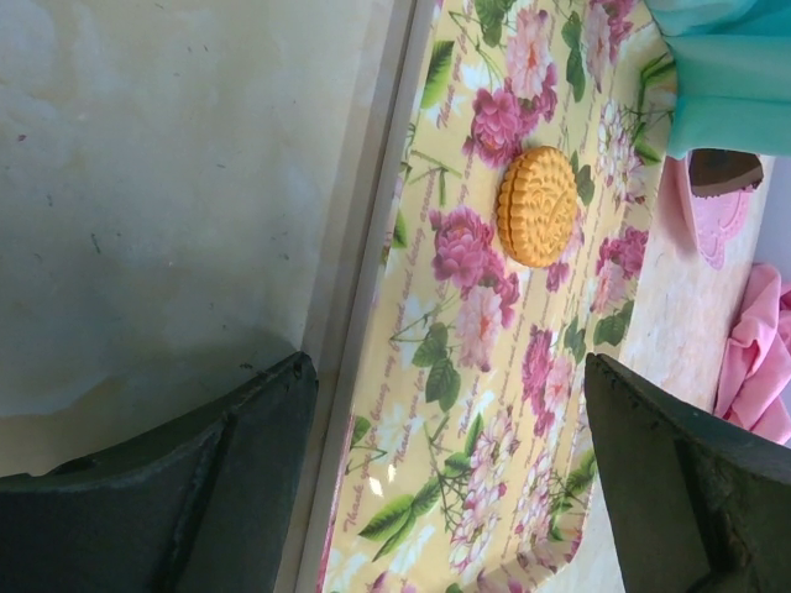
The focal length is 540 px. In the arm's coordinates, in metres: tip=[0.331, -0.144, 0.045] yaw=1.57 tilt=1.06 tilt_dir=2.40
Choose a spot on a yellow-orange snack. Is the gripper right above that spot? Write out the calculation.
Yellow-orange snack: pixel (538, 185)
Where the gripper would land: (373, 347)
Gap right in the picture ≈ 0.073 m
Gap up in the picture ≈ 0.052 m
Picture right, in the arm's axes = (cos(yaw), sin(yaw)) = (cos(1.57), sin(1.57)) = (0.001, 1.000)
Picture up, in the arm's axes = (-sin(yaw), cos(yaw)) = (-1.000, 0.001)
Move = gap right × picture right + gap up × picture up = 0.073 × (0.001, 1.000) + 0.052 × (-1.000, 0.001) = (-0.052, 0.073) m
New position = tip + move = (0.331, -0.144) + (-0.052, 0.073) = (0.279, -0.071) m
Length of the move = √((-0.052)² + 0.073²) = 0.090 m
Lined up (within 0.02 m)? 0.090 ≥ 0.02, so no
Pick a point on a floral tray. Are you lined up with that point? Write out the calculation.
Floral tray: pixel (470, 460)
Where the gripper would land: (373, 347)
Gap right in the picture ≈ 0.057 m
Gap up in the picture ≈ -0.061 m
Picture right, in the arm's axes = (cos(yaw), sin(yaw)) = (cos(1.57), sin(1.57)) = (0.001, 1.000)
Picture up, in the arm's axes = (-sin(yaw), cos(yaw)) = (-1.000, 0.001)
Move = gap right × picture right + gap up × picture up = 0.057 × (0.001, 1.000) + (-0.061) × (-1.000, 0.001) = (0.061, 0.057) m
New position = tip + move = (0.331, -0.144) + (0.061, 0.057) = (0.392, -0.087) m
Length of the move = √(0.061² + 0.057²) = 0.083 m
Lined up (within 0.02 m)? 0.083 ≥ 0.02, so no
